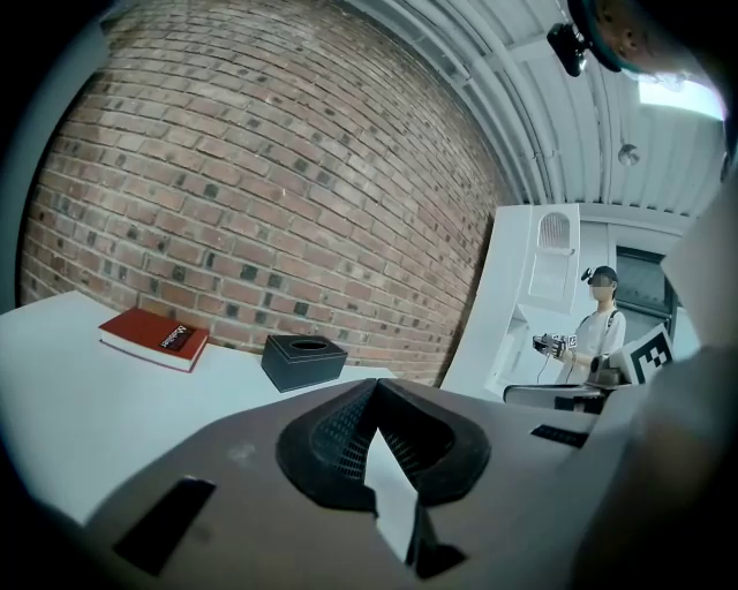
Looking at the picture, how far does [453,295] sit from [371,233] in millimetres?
634

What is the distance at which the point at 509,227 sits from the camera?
2.966 feet

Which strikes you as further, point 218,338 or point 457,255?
point 457,255

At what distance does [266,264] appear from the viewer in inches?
17.22

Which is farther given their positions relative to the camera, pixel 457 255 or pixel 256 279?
pixel 457 255

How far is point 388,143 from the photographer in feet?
1.791

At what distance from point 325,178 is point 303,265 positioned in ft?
0.923

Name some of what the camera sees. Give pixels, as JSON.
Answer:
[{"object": "person", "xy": [594, 334]}]

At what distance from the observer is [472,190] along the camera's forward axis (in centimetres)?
89.4

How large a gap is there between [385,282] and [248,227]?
1.621 feet

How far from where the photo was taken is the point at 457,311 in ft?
3.325

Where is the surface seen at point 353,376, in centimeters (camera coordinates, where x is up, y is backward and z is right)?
(-27.9, -56.0, -6.5)

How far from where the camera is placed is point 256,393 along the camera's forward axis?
304mm

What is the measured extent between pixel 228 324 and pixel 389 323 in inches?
22.52

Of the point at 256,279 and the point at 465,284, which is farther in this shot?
the point at 465,284

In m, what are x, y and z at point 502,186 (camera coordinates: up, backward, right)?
(0.938, -1.151, 1.118)

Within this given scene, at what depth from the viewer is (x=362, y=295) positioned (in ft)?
2.058

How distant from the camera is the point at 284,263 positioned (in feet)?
1.521
